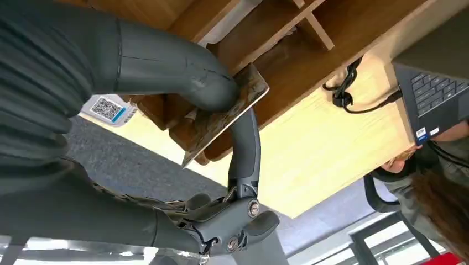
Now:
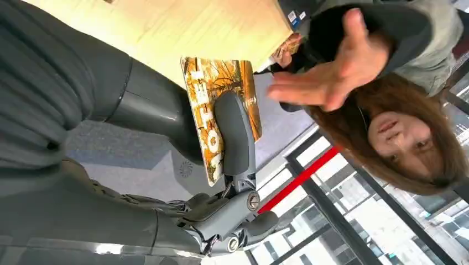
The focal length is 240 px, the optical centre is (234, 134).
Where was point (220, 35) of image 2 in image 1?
[328, 147]
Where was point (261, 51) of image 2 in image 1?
[369, 161]
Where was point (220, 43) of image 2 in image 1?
[325, 154]
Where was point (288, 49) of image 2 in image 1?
[402, 157]
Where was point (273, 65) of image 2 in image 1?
[375, 168]
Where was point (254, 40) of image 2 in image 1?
[365, 151]
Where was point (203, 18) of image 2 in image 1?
[314, 133]
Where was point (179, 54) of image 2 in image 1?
[277, 164]
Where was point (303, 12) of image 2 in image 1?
[437, 128]
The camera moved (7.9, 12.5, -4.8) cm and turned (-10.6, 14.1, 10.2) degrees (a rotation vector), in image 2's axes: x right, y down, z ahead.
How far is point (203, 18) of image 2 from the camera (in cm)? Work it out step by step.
Same point in image 1: (314, 133)
Lens distortion: small
Without the rotation = (314, 133) rotated by (10.6, -14.1, -10.2) degrees = (248, 80)
Parallax in y = 80 - 18 = 62 px
Pixels from centre = 80 - 134 = -54 px
Depth = (focal length * move down - pixels from centre * move ahead) / parallax = (240 * 12.5 - (-54) * (-4.8)) / 62 = (3000 - 259.2) / 62 = 2740.8 / 62 = 44.2 cm
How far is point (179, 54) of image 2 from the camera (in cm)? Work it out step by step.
Same point in image 1: (277, 164)
Lens distortion: small
Without the rotation = (277, 164) rotated by (10.6, -14.1, -10.2) degrees = (218, 117)
Parallax in y = 117 - 54 = 63 px
Pixels from centre = 117 - 134 = -17 px
Depth = (focal length * move down - pixels from centre * move ahead) / parallax = (240 * 12.5 - (-17) * (-4.8)) / 63 = (3000 - 81.6) / 63 = 2918.4 / 63 = 46.3 cm
